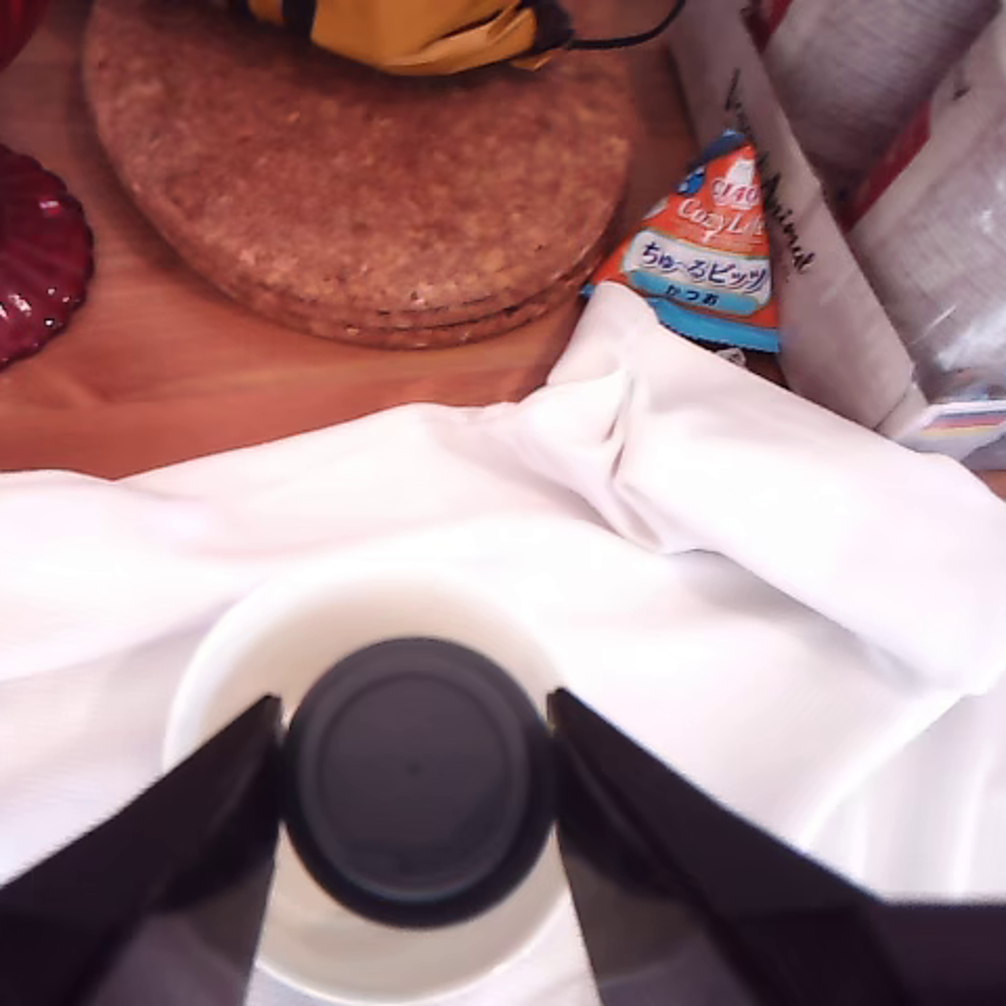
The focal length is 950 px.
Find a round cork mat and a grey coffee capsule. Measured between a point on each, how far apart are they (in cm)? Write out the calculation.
Round cork mat: at (357, 158), depth ~ 31.2 cm
Grey coffee capsule: at (420, 778), depth ~ 10.9 cm
Offset in the image plane ~ 14.5 cm
Depth offset = 31.2 - 10.9 = 20.3 cm
Total distance = sqrt(offset in the image plane**2 + depth offset**2) = sqrt(14.5**2 + 20.3**2) = 24.9 cm
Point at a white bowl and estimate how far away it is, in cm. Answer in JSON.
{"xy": [246, 663], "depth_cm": 19.1}
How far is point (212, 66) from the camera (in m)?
0.320
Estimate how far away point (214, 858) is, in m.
0.098
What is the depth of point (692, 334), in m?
0.322
